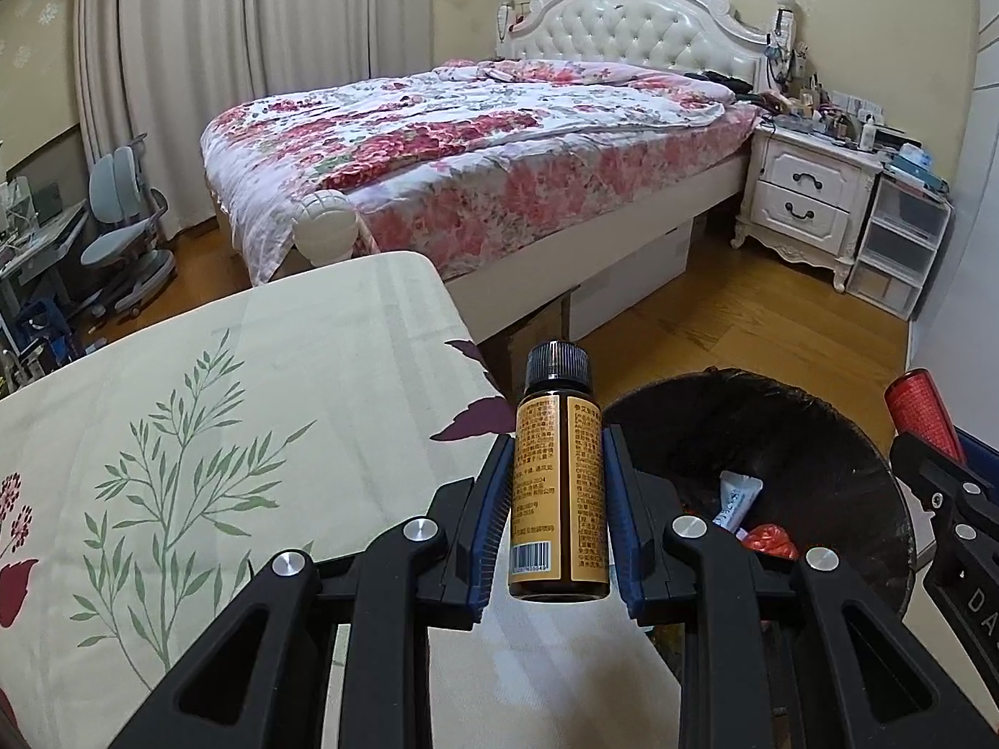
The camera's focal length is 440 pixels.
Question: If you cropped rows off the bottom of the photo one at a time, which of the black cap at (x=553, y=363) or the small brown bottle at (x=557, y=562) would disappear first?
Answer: The small brown bottle.

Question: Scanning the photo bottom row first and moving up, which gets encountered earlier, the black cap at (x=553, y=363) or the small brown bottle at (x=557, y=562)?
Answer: The small brown bottle.

